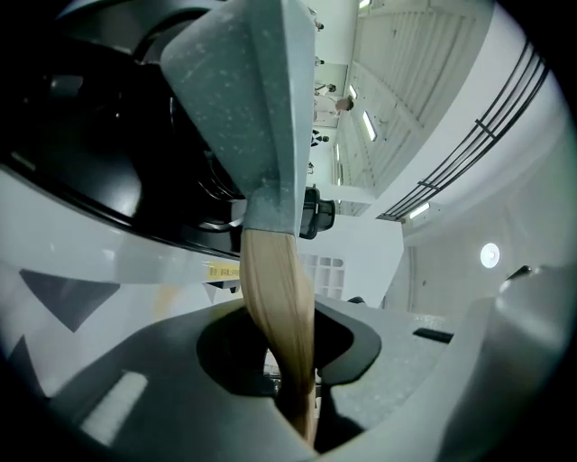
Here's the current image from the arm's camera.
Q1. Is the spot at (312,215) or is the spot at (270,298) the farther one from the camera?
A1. the spot at (312,215)

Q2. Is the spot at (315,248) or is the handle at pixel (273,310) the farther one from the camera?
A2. the spot at (315,248)

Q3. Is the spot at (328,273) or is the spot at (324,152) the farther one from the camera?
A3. the spot at (324,152)

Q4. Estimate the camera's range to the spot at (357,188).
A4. 2.65m

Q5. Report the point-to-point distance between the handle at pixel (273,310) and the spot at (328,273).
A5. 3.09m

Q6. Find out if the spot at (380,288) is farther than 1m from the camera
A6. yep

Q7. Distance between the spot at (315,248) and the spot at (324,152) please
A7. 4.03m

